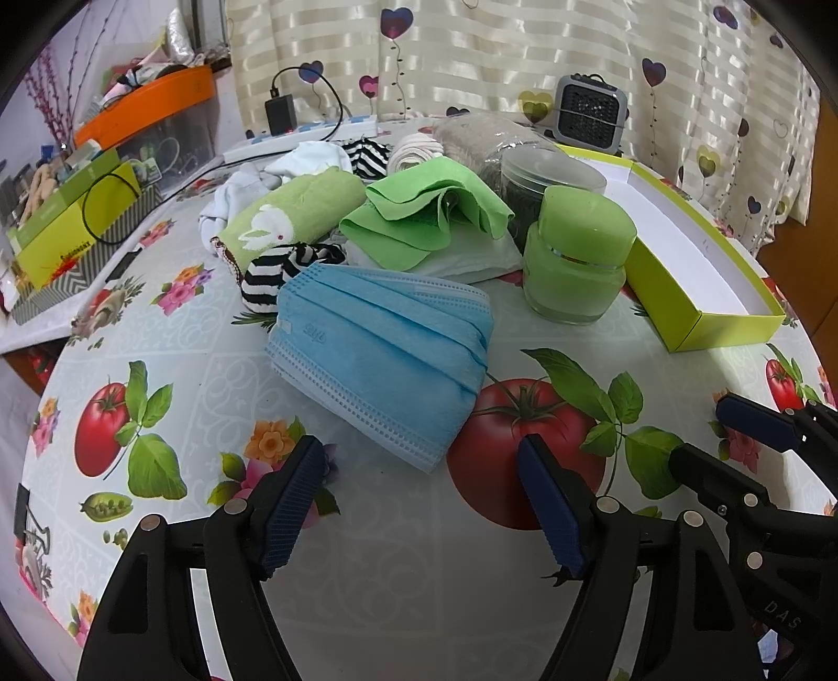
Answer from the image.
If the wrist camera were rolled a full turn about its viewing axis before the shot, which side of the blue mask would the green jar appear on, left or right? -> Right.
Suppose the photo fades out column by column, beginning on the left. Is the green jar gone before the middle of the picture? -> No.
